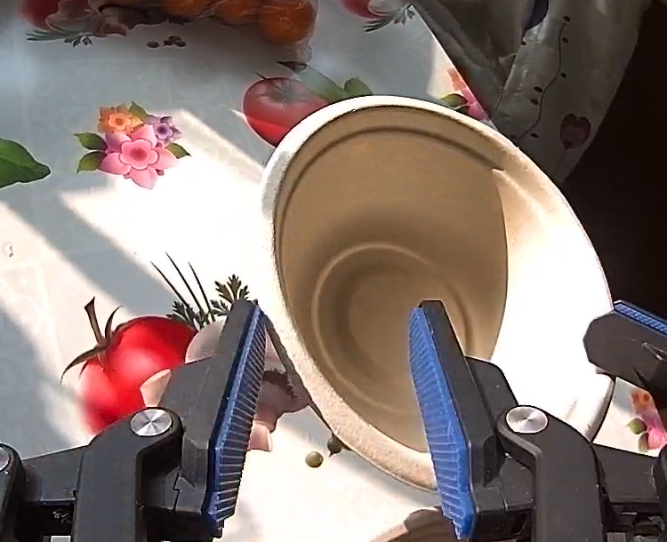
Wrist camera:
Q1. What's the distance to the spot at pixel column 214, row 220 from the camera position?
1) 57.0cm
2) 26.2cm
A1. 2)

Q2. What's the distance to the spot at pixel column 211, row 45 from the camera position?
1) 32.5cm
2) 22.4cm
3) 15.4cm
4) 10.6cm
A2. 1)

Q3. What's the distance to the spot at pixel column 298, row 262 from the camera position?
1) 28.4cm
2) 16.9cm
A3. 2)

Q4. What's the distance to the spot at pixel column 196, row 515 from the camera position?
1) 13.0cm
2) 7.2cm
3) 23.2cm
A4. 2)

Q5. What's the distance to the spot at pixel column 150, row 524 from the camera position?
1) 6.9cm
2) 3.2cm
3) 1.5cm
A5. 1)

